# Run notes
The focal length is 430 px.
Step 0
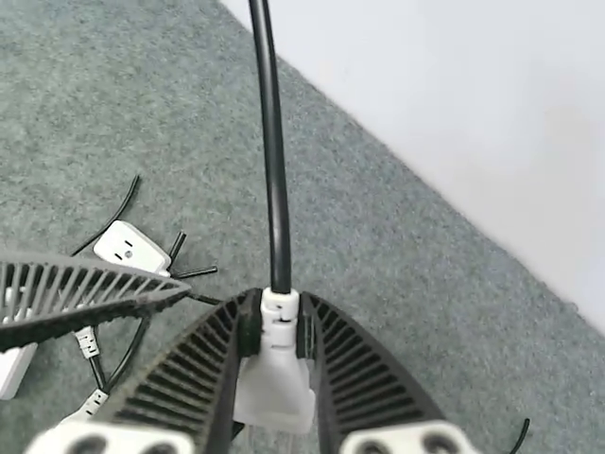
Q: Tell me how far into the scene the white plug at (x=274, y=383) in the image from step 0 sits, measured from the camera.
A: 119 mm
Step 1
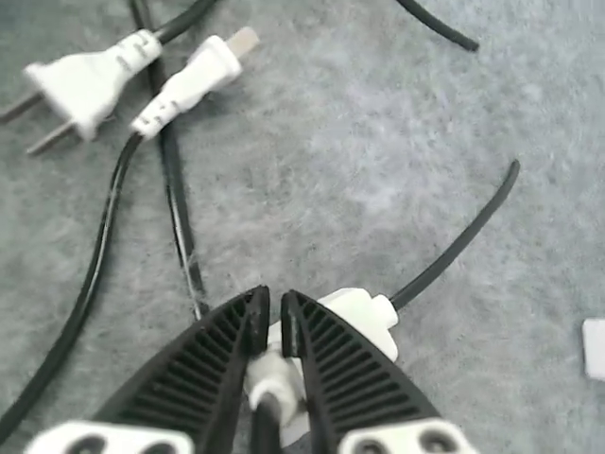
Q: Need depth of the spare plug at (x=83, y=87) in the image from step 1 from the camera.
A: 125 mm
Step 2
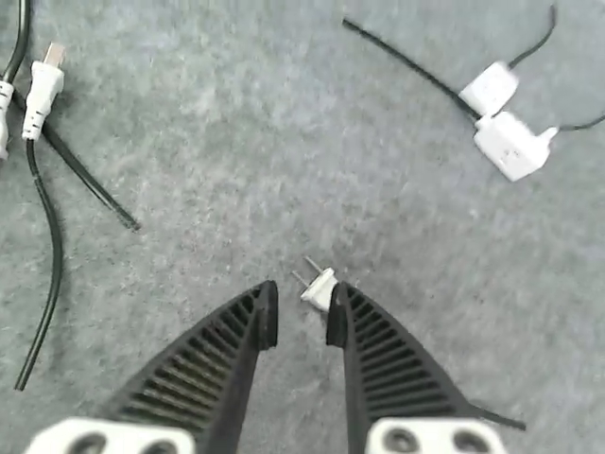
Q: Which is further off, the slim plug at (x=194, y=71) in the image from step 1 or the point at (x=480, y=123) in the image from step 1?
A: the point at (x=480, y=123) in the image from step 1
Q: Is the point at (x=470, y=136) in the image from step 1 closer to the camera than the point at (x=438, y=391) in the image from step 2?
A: no
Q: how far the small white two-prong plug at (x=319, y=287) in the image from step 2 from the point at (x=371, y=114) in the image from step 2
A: 135 mm
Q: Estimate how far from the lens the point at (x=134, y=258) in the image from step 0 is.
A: 314 mm
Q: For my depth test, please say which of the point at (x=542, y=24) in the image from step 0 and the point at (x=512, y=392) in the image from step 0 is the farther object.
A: the point at (x=512, y=392) in the image from step 0
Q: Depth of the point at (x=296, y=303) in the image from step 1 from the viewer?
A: 124 mm
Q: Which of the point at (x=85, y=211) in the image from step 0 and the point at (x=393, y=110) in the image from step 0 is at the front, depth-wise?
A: the point at (x=85, y=211) in the image from step 0
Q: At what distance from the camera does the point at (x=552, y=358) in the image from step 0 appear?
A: 434 mm
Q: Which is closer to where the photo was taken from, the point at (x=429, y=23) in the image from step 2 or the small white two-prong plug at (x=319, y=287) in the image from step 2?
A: the small white two-prong plug at (x=319, y=287) in the image from step 2
